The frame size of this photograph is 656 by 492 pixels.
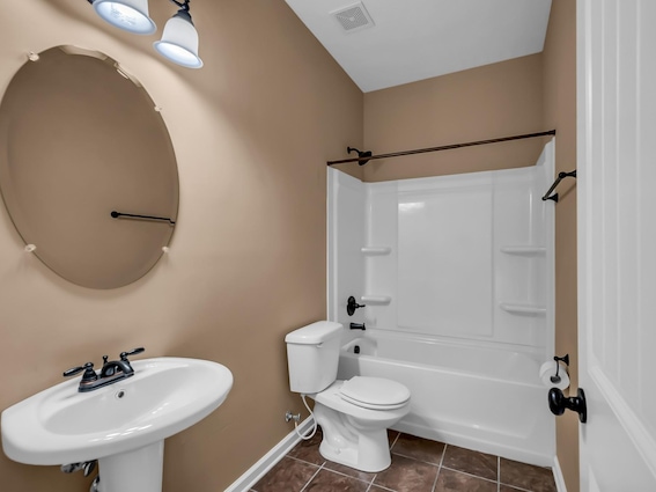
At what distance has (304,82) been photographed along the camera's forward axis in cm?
231

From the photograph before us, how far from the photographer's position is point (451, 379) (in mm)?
2061

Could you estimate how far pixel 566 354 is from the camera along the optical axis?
1500 millimetres

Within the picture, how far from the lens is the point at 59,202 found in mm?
1069

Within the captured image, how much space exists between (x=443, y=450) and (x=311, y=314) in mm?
1208

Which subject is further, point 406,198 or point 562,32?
point 406,198

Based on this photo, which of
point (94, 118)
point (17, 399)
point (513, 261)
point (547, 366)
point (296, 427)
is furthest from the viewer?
point (513, 261)

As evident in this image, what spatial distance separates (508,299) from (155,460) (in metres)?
2.55

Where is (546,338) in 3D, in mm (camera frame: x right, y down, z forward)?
(1369, 578, 1953)

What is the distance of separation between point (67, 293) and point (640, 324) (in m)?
1.43

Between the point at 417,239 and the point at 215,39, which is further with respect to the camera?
the point at 417,239

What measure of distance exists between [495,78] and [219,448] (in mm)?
3306

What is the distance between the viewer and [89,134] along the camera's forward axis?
3.76 ft

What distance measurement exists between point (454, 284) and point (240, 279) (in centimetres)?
190

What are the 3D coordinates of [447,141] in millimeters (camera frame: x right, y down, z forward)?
(1092, -947, 2891)

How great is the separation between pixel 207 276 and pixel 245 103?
96 cm

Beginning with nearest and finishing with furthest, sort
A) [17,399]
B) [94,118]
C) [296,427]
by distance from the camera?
[17,399], [94,118], [296,427]

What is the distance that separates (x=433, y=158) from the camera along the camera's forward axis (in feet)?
9.69

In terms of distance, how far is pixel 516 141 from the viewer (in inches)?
104

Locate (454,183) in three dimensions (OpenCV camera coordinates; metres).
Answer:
(1.12, -0.55, 2.81)

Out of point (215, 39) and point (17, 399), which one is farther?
point (215, 39)

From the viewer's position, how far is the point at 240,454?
1.71 meters

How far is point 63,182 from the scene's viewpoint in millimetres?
1081
